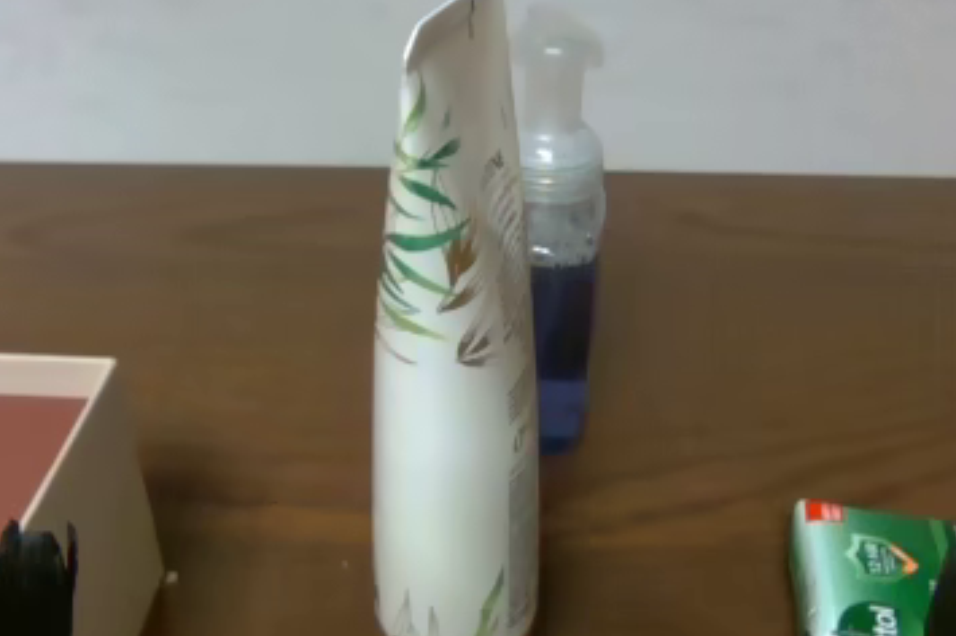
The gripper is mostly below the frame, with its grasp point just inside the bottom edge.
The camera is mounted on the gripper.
The tube: still ahead of the fingertips after they advance 0.2 m in the direction they face? Yes or no?
no
Should the end effector go left or right so it's aligned with the tube?
left
